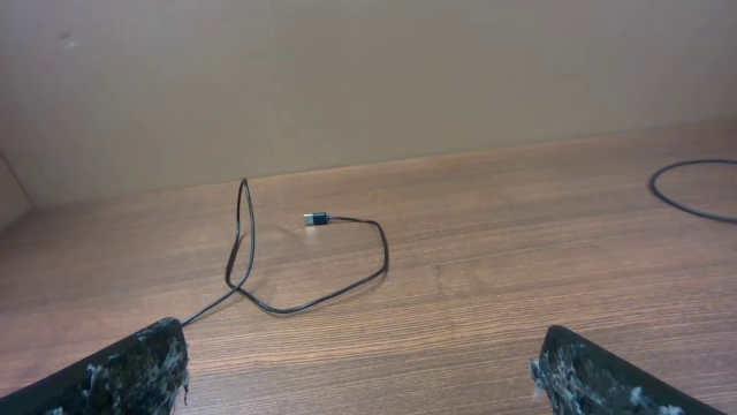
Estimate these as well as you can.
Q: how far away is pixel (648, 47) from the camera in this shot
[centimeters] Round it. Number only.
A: 56
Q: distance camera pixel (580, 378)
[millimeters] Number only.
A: 78
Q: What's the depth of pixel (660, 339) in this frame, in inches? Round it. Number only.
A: 11
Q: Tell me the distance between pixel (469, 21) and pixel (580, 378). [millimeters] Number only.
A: 557
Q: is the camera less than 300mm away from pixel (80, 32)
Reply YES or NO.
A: NO
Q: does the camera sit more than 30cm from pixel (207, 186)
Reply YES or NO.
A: YES
